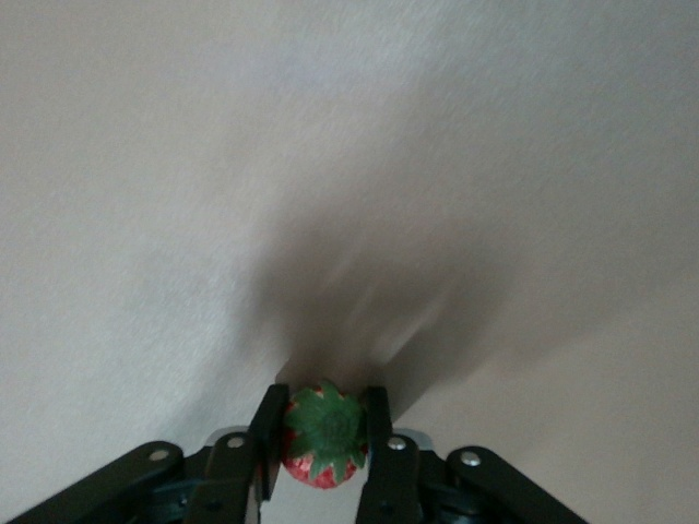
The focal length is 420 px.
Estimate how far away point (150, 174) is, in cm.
13.7
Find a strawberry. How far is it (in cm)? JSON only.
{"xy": [324, 435], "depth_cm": 13.6}
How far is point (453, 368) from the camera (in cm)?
15.1
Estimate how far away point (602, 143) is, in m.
0.126
